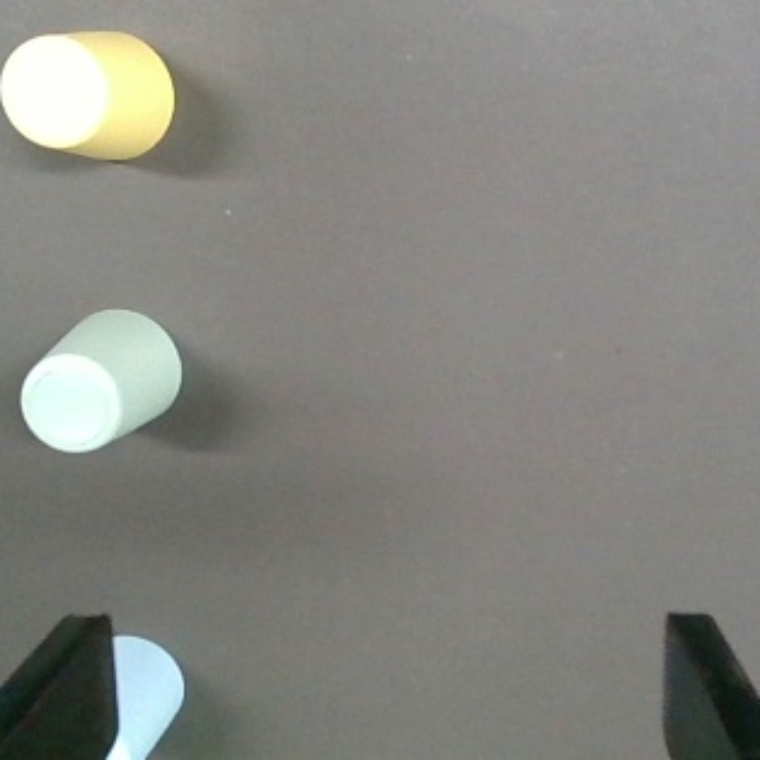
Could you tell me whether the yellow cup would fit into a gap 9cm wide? yes
